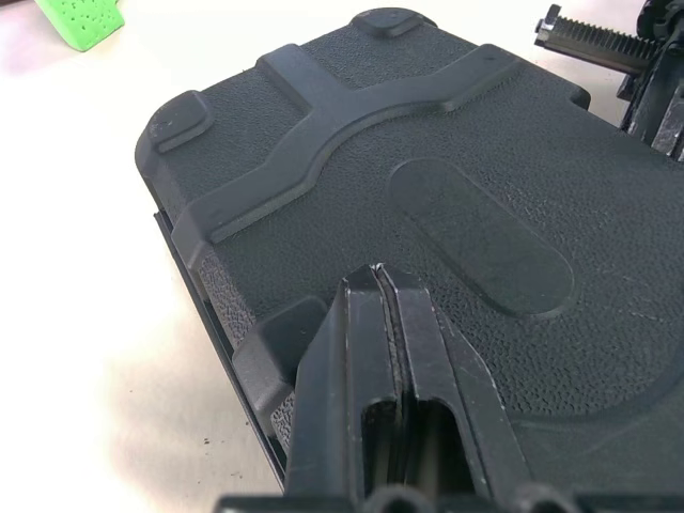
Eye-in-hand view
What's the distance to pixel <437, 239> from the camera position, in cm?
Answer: Around 11.7cm.
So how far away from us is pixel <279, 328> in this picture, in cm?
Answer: Around 10.4cm.
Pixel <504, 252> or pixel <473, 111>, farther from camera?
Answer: Pixel <473, 111>.
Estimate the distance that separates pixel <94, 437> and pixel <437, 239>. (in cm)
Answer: Around 13.4cm.
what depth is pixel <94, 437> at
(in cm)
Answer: Around 14.5cm.
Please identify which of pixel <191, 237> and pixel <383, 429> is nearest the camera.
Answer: Pixel <383, 429>.
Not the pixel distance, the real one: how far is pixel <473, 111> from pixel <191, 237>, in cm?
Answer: Around 10.1cm.
